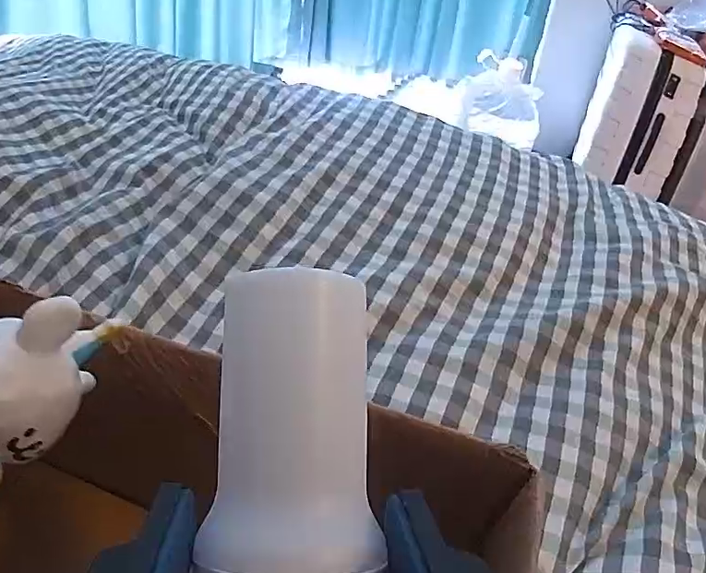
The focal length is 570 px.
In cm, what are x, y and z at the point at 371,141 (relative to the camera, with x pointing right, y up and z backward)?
(1.7, 12.3, -47.4)

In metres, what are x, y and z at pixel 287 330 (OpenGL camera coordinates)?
(-0.013, -0.009, -0.113)

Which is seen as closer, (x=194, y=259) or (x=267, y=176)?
(x=194, y=259)

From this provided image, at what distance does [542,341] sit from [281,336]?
9.86 inches

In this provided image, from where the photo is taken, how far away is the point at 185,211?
0.372 metres

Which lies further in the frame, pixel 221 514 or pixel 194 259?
pixel 194 259

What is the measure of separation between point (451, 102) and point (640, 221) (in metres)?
1.296

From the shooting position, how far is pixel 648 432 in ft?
0.938

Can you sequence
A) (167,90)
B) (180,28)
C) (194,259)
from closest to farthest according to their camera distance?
(194,259) < (167,90) < (180,28)

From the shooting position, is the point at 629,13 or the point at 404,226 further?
the point at 629,13

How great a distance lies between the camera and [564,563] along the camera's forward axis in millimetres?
229

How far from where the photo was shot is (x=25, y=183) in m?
0.349

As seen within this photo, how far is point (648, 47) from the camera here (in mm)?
1400

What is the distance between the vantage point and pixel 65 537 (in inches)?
8.38

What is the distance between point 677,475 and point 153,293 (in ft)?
1.032

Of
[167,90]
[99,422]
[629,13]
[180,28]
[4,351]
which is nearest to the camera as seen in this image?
[4,351]

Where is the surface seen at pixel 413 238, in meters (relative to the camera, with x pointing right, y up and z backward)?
(0.042, 0.034, -0.394)

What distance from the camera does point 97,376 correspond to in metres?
0.188

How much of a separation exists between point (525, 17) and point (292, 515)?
2.242 m

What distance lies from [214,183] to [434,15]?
1.977m

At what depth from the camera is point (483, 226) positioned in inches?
16.19

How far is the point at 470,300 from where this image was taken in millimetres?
360

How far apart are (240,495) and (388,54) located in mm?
2327
